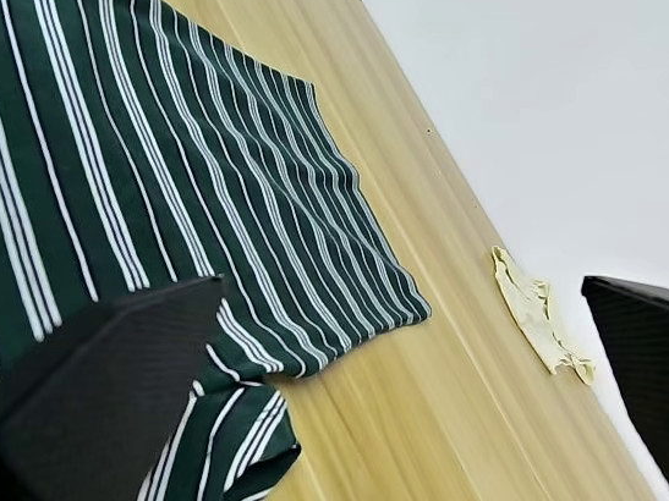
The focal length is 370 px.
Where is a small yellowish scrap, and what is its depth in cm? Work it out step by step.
Location: (536, 318)
Opposite edges: (500, 246), (567, 367)
Span in pixels = √((567 − 500)² + (367 − 246)²) = 138 px
Real span ≈ 23.2 cm
Distance = focal length × real span ÷ span in pixels = 370 × 23.2 ÷ 138 = 62.2 cm
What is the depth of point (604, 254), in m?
0.660
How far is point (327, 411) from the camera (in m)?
0.216
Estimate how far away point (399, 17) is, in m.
0.774
